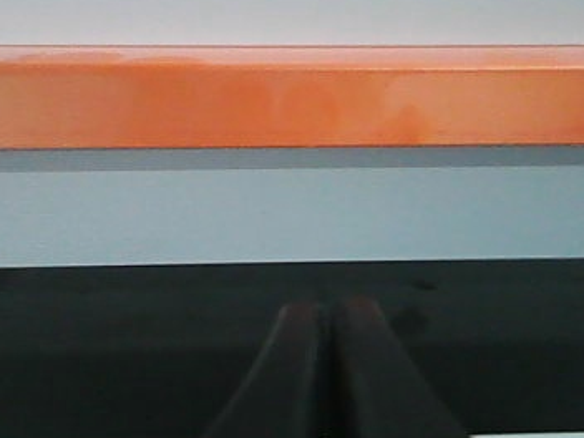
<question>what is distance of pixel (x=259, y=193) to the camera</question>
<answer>roughly 23 centimeters</answer>
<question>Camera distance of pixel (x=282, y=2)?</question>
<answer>roughly 21 centimeters</answer>
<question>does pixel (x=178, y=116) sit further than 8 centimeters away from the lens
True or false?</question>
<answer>true</answer>
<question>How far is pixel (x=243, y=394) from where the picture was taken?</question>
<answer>roughly 9 centimeters</answer>
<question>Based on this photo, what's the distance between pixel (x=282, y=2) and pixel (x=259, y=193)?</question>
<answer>roughly 5 centimeters</answer>
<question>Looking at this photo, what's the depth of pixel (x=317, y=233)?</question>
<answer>roughly 23 centimeters</answer>
